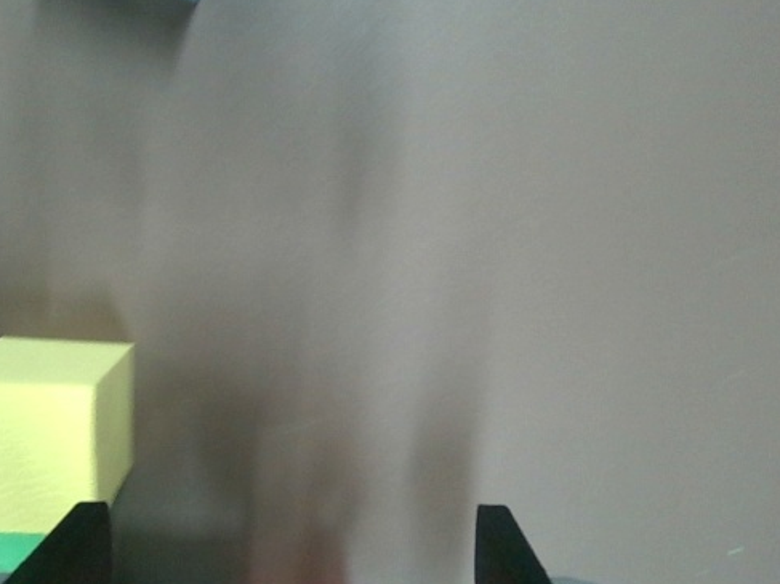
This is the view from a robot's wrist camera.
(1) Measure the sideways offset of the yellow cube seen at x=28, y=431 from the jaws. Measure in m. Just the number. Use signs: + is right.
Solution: -0.101
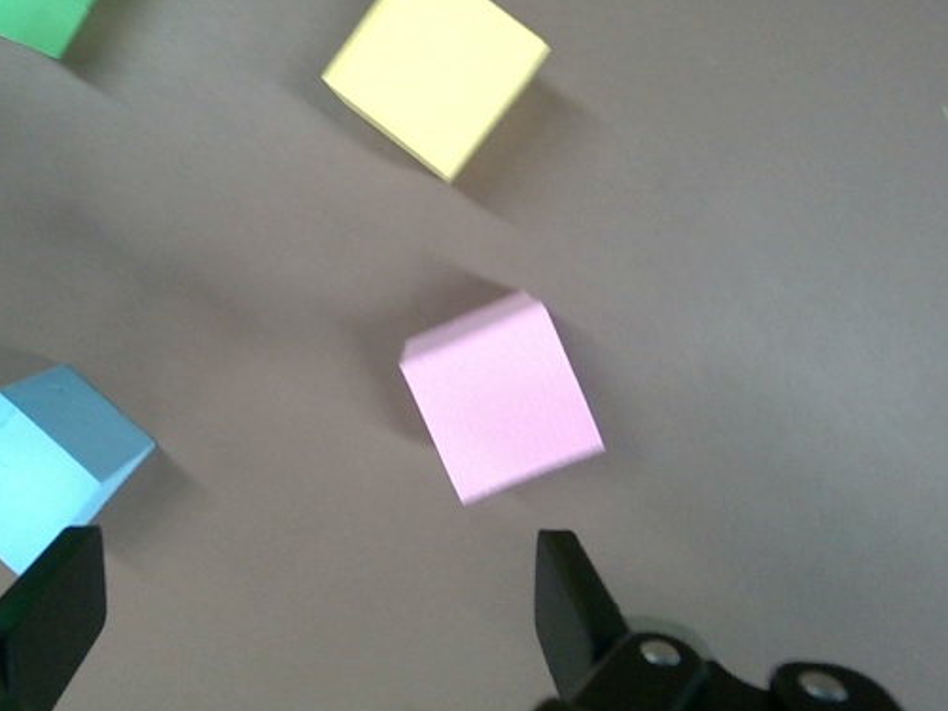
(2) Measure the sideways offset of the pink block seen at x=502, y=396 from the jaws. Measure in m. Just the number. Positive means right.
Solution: 0.063
